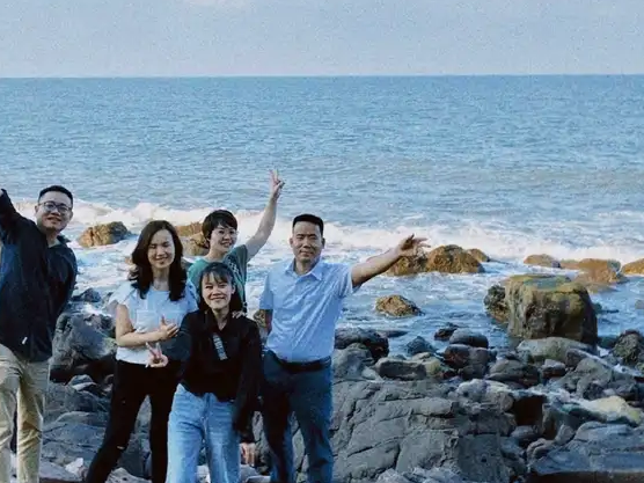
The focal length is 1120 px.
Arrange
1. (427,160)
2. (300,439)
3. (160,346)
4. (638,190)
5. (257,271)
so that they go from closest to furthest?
(160,346) → (300,439) → (257,271) → (638,190) → (427,160)

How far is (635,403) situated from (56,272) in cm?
1412

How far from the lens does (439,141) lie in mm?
79060

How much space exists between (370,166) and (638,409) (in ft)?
144

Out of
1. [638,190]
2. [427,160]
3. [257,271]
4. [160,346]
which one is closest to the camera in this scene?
[160,346]

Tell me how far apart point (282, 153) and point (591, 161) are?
19.2 metres

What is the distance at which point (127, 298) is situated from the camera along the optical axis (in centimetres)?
760

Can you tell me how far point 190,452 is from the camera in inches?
295

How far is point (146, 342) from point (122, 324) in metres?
0.27

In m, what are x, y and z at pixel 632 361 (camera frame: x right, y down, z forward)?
(6.13, 2.35, 23.25)

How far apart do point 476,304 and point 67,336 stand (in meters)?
12.6

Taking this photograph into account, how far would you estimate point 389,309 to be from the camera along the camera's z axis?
26971 millimetres

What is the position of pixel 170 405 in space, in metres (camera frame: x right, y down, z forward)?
(-1.04, 1.12, 7.74)

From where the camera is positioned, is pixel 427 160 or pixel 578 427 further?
pixel 427 160

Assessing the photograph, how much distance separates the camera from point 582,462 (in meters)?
13.7

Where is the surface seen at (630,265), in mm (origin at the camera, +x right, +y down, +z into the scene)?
(8723, 635, 33048)

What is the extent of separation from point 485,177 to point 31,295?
4981 cm

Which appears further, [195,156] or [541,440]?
[195,156]

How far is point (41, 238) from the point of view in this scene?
760 cm

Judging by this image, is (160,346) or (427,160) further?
(427,160)

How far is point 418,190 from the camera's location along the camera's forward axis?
167 feet

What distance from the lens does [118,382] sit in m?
7.52

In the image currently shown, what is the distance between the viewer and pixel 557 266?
3320 centimetres
